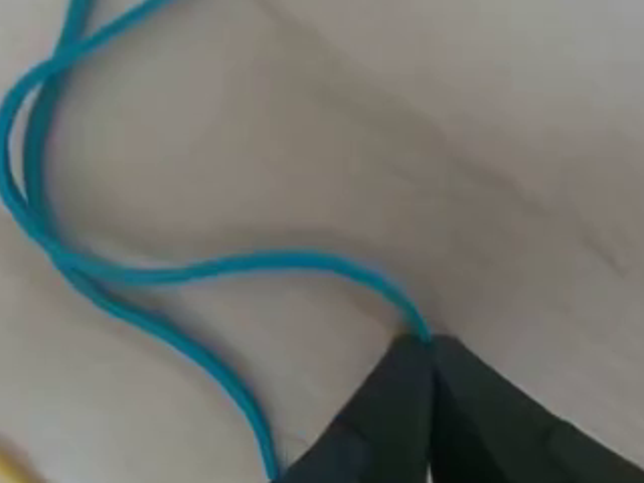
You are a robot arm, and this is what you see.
pixel (363, 421) distance to camera	7.0 centimeters
pixel (23, 119) distance to camera	8.6 centimeters
pixel (459, 170) distance to camera	8.9 centimeters
